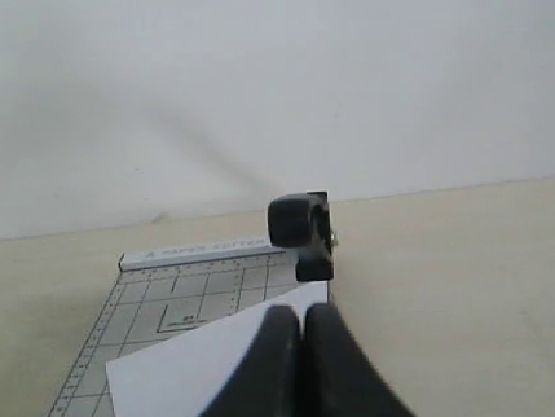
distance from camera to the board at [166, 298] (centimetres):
52.7
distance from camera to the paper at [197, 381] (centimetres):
42.8
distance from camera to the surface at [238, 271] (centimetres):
54.2
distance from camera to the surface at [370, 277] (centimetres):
56.2
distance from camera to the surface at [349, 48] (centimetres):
61.9
